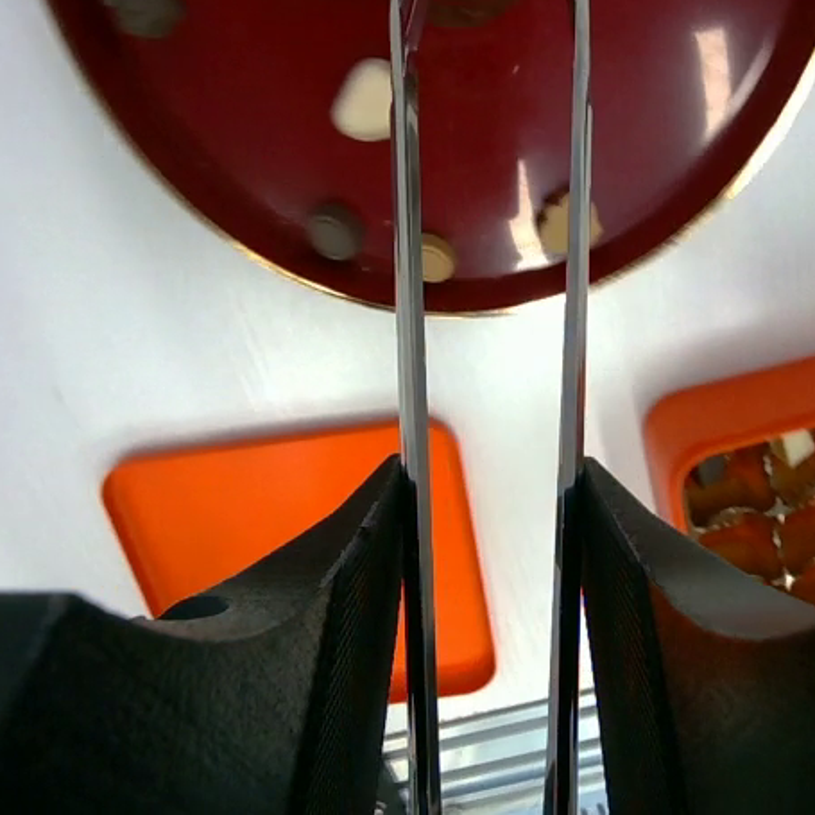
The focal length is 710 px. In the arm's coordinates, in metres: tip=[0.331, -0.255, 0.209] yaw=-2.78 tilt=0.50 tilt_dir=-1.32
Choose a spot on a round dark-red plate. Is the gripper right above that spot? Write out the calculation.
Round dark-red plate: at (706, 49)
Going straight down, the gripper lands at: (471, 277)
Offset right in the picture ≈ 0.100 m
Offset up in the picture ≈ 0.097 m
Picture right, in the arm's axes = (cos(yaw), sin(yaw)) = (cos(-2.78), sin(-2.78)) = (-0.935, -0.354)
Picture up, in the arm's axes = (-sin(yaw), cos(yaw)) = (0.354, -0.935)
Move = offset right × picture right + offset up × picture up = 0.100 × (-0.935, -0.354) + 0.097 × (0.354, -0.935) = (-0.059, -0.126) m
Target = tip + move = (0.331, -0.255) + (-0.059, -0.126) = (0.272, -0.381) m
Distance to move = √((-0.059)² + (-0.126)²) = 0.139 m
Lined up (within 0.02 m)? 0.139 ≥ 0.02, so no
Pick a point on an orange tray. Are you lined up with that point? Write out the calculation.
Orange tray: at (196, 511)
Going straight down, the gripper lands at: (471, 277)
Offset right in the picture ≈ -0.149 m
Offset up in the picture ≈ -0.126 m
Picture right, in the arm's axes = (cos(yaw), sin(yaw)) = (cos(-2.78), sin(-2.78)) = (-0.935, -0.354)
Picture up, in the arm's axes = (-sin(yaw), cos(yaw)) = (0.354, -0.935)
Move = offset right × picture right + offset up × picture up = -0.149 × (-0.935, -0.354) + (-0.126) × (0.354, -0.935) = (0.095, 0.171) m
Target = tip + move = (0.331, -0.255) + (0.095, 0.171) = (0.426, -0.084) m
Distance to move = √(0.095² + 0.171²) = 0.196 m
Lined up (within 0.02 m)? 0.196 ≥ 0.02, so no
